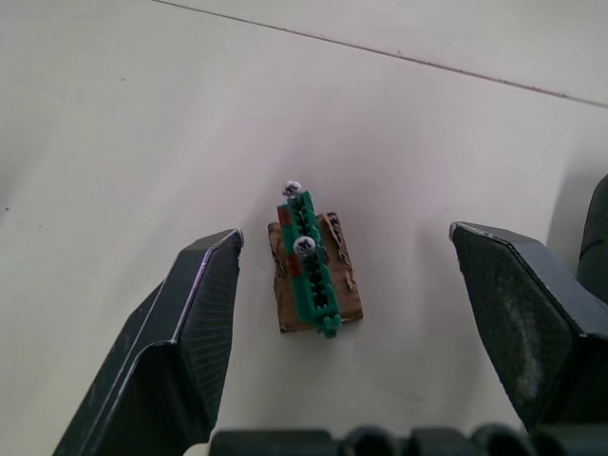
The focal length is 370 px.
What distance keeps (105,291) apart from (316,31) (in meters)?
0.155

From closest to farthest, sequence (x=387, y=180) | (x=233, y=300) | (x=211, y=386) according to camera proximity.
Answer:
(x=211, y=386) < (x=233, y=300) < (x=387, y=180)

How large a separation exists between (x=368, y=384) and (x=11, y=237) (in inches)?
5.65

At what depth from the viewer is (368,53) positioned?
177 mm

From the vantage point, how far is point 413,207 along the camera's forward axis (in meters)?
0.132

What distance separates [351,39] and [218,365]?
0.545 ft

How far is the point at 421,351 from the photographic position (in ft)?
0.347

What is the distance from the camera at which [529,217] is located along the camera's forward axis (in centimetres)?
12.5

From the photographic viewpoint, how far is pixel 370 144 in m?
0.148

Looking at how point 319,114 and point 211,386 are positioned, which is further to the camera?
point 319,114

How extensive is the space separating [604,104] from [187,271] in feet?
0.579

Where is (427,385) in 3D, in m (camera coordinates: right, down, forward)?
(0.034, 0.043, 0.100)

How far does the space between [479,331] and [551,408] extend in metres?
0.027

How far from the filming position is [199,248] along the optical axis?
0.272 ft

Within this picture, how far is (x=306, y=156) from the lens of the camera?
0.148 meters

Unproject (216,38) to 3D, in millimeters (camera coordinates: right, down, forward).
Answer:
(-46, -98, 193)

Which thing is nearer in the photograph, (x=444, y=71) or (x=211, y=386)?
(x=211, y=386)

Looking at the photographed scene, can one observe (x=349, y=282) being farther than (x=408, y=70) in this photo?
No

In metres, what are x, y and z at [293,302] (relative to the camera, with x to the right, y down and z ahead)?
(-0.003, 0.024, 0.114)

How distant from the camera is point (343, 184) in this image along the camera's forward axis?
5.51 inches

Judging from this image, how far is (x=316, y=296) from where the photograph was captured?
0.353ft

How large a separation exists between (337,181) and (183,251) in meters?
0.075

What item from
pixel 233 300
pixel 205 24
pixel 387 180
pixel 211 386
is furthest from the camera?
pixel 205 24
